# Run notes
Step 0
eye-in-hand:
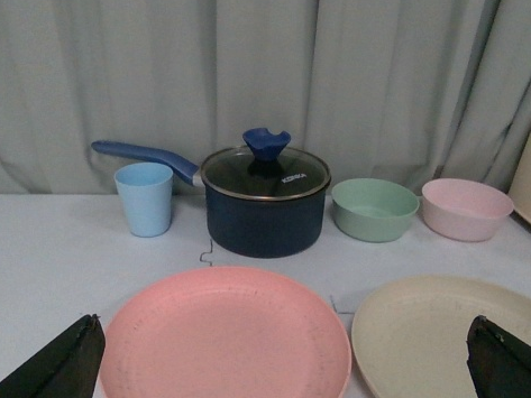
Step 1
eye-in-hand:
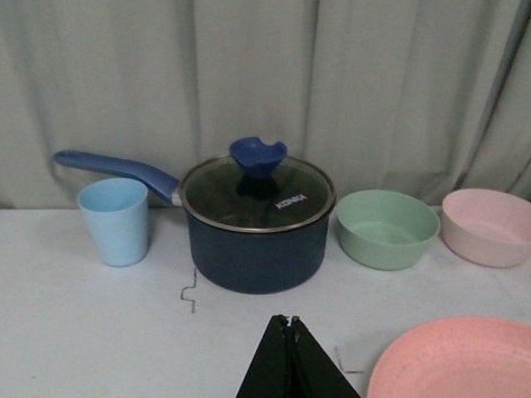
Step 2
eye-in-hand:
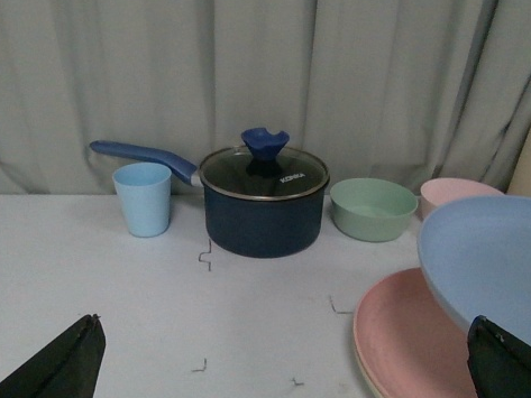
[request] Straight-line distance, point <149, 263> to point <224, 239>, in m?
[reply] 0.10 m
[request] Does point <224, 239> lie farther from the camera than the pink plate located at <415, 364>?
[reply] yes
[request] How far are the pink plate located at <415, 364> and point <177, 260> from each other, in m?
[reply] 0.30 m
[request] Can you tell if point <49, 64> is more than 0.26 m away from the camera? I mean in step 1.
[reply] yes
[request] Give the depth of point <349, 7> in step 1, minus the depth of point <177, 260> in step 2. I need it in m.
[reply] -0.10 m
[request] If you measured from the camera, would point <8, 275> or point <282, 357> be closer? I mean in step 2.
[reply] point <282, 357>
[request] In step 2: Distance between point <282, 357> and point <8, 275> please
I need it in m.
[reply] 0.35 m
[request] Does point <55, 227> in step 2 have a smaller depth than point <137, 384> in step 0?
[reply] no
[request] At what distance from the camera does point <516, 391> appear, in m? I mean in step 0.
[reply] 0.09 m
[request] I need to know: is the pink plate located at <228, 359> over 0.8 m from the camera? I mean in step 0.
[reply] no
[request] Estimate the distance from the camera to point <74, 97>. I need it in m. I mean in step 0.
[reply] 0.60 m
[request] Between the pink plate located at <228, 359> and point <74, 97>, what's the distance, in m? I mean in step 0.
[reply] 0.41 m
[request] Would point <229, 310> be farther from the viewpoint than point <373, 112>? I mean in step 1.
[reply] no
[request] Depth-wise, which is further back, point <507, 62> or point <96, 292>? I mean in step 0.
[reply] point <507, 62>
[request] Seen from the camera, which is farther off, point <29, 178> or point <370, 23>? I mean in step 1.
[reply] point <29, 178>
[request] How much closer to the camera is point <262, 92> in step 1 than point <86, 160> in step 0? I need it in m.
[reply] 0.14 m
